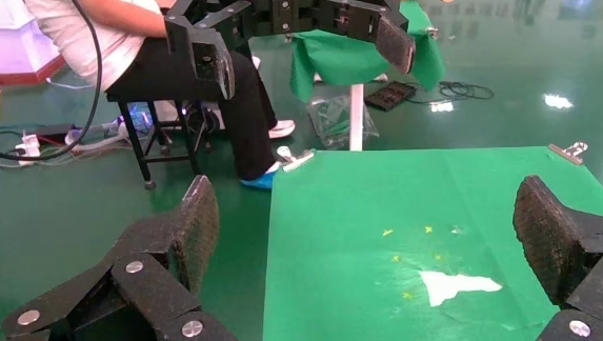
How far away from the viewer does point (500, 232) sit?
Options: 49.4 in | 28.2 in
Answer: 28.2 in
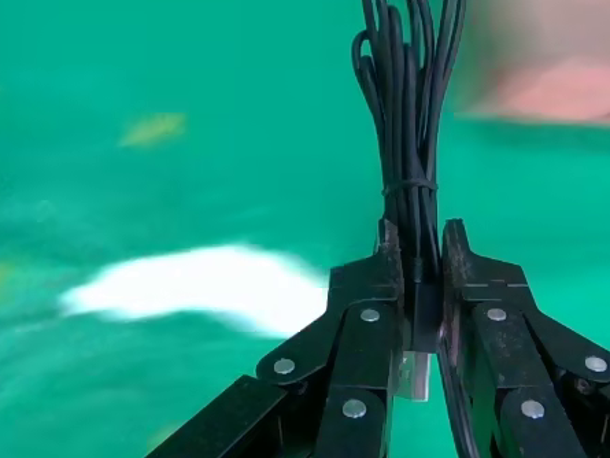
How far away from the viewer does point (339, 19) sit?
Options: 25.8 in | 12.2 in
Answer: 12.2 in
